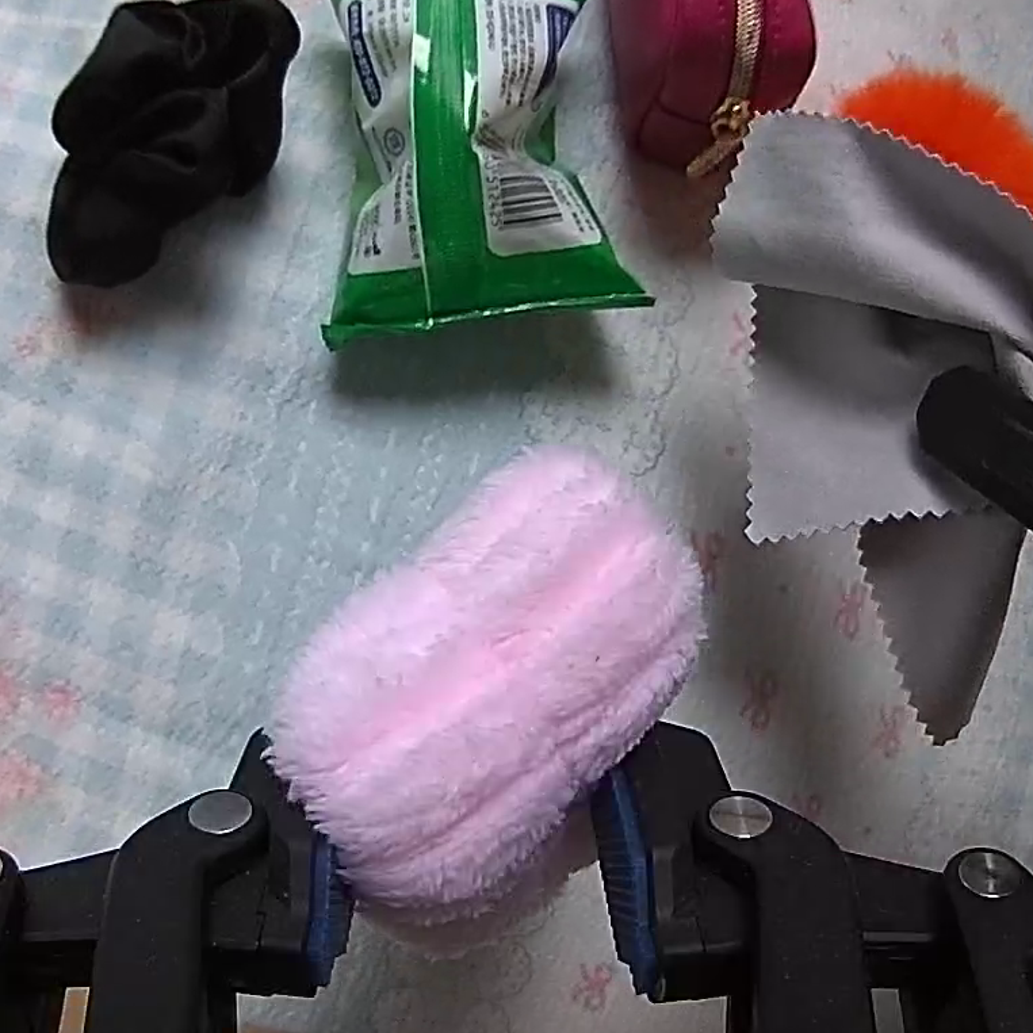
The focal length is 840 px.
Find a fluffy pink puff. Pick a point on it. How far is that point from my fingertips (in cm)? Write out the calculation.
Where the fingertips would meet: at (482, 665), depth ≈ 13.1 cm
Fluffy pink puff: at (497, 662), depth ≈ 8.4 cm
Forward = object depth - fingertip depth = 8.4 - 13.1 = -4.7 cm
Right of the fingertips ≈ 0.2 cm
Down from the fingertips ≈ -1.3 cm
Straight-line distance = √(forward² + right² + down²) = √((-4.7)² + 0.2² + (-1.3)²) = 4.9 cm
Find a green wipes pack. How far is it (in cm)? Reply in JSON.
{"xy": [463, 161], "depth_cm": 17.5}
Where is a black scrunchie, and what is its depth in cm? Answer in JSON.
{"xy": [165, 134], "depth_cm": 16.3}
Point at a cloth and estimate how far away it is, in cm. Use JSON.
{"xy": [890, 324], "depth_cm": 14.9}
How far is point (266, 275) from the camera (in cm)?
20.3
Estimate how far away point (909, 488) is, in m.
0.143
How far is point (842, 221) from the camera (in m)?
0.142
